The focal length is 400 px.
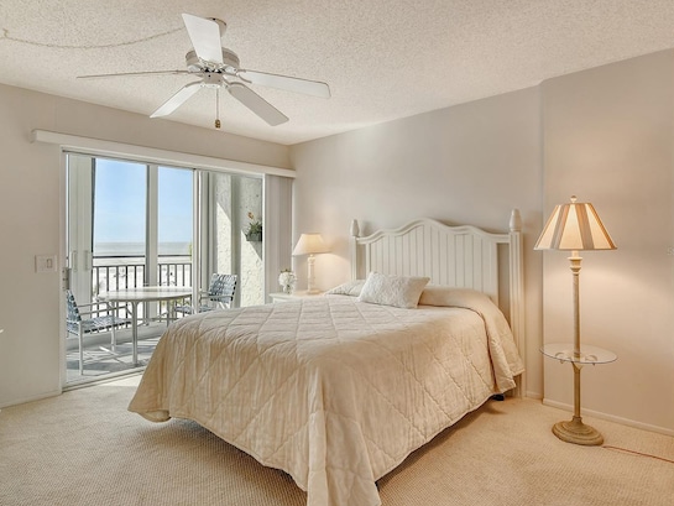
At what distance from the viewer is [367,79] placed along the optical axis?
307cm

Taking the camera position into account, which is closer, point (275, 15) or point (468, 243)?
point (275, 15)

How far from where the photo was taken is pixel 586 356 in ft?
8.46

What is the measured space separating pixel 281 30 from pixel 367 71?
811 millimetres

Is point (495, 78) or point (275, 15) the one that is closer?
point (275, 15)

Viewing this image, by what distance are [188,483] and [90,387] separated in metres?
1.97

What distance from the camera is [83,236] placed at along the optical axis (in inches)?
182

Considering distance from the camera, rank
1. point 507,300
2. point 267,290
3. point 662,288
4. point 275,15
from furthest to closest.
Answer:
1. point 267,290
2. point 507,300
3. point 662,288
4. point 275,15

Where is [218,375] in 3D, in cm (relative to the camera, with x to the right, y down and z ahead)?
(-68, 70, 226)

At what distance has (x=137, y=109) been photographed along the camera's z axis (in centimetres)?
363

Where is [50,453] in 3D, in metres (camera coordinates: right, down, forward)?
(-1.70, 1.18, 2.30)

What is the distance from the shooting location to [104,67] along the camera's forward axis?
2.71 m

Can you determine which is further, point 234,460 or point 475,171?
point 475,171

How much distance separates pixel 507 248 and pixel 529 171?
0.63 meters

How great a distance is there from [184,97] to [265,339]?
1.49m

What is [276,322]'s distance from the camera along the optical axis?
2562 millimetres

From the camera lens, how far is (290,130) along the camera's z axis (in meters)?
4.47

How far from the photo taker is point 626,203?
2.81 m

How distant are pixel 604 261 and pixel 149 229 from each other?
4466 mm

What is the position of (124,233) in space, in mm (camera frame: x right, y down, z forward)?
(-2528, -234, 4652)

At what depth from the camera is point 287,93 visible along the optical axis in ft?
10.9

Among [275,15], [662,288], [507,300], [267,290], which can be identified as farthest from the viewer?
[267,290]

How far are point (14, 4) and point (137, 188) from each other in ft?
8.83
